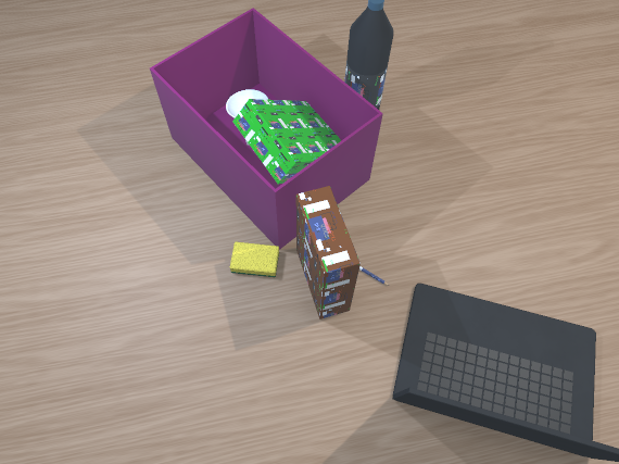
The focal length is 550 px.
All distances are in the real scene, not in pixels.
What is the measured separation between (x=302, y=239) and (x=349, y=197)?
0.747 ft

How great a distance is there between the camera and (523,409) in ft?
3.201

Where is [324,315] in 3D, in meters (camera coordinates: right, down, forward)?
(0.028, 0.158, 1.046)

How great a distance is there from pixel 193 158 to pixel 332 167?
0.354m

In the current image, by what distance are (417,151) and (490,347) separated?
459mm

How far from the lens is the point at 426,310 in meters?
1.059

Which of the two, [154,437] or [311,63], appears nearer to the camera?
[154,437]

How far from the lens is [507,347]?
1.028m

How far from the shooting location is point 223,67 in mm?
1203

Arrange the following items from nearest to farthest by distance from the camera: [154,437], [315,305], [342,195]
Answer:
[154,437]
[315,305]
[342,195]

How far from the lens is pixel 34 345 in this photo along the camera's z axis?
1025mm

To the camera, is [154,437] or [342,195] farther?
[342,195]

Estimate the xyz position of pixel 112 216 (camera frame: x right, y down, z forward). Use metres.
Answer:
(-0.416, -0.032, 1.156)

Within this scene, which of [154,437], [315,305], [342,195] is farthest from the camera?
[342,195]

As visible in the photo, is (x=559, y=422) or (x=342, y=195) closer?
(x=559, y=422)

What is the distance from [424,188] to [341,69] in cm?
38.8

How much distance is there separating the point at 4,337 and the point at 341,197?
2.326 feet

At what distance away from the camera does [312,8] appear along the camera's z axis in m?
1.466

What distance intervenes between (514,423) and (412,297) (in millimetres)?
351

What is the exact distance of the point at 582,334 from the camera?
1.042 metres

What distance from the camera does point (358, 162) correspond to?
43.26 inches

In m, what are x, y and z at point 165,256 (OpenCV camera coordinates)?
(-0.292, 0.051, 1.115)

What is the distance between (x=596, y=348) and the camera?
1042 mm
